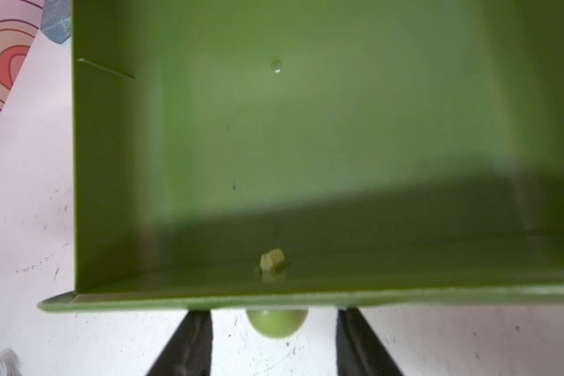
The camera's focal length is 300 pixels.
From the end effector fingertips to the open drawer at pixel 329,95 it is 3 inches.
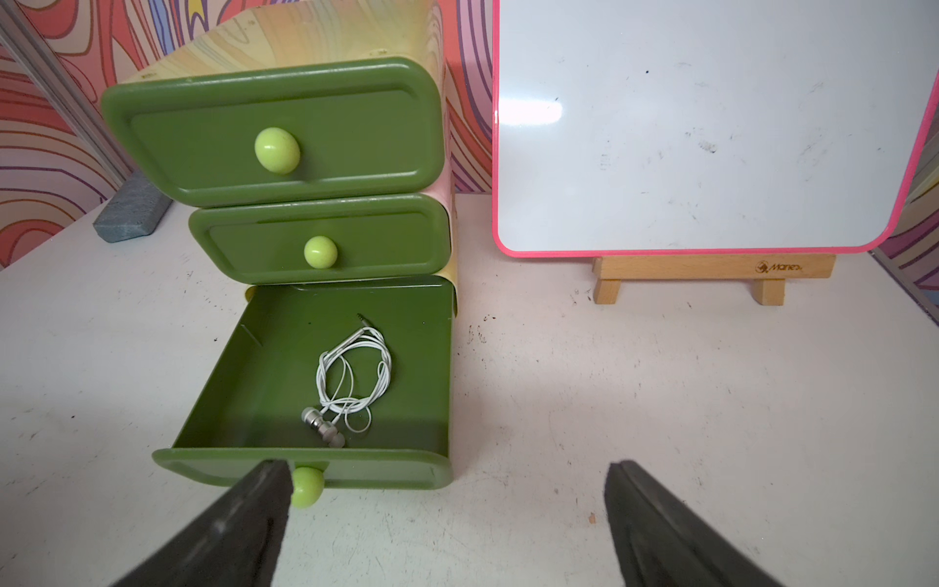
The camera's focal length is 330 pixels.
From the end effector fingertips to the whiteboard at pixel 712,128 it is 14 inches.
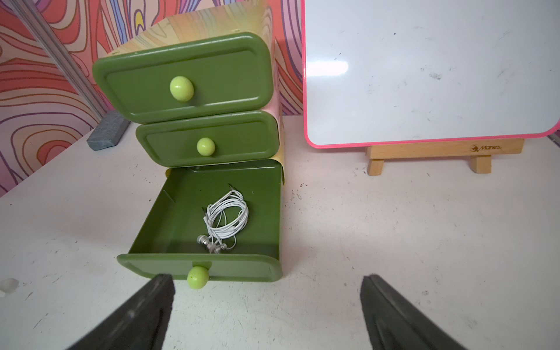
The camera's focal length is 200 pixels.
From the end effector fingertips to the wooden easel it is 14 inches.
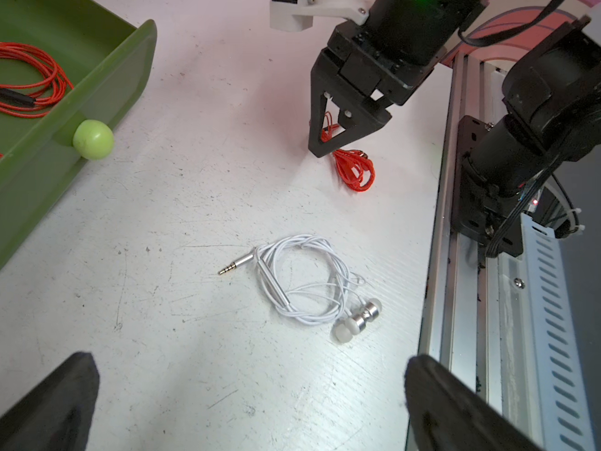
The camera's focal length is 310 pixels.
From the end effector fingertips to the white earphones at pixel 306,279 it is 6 inches.
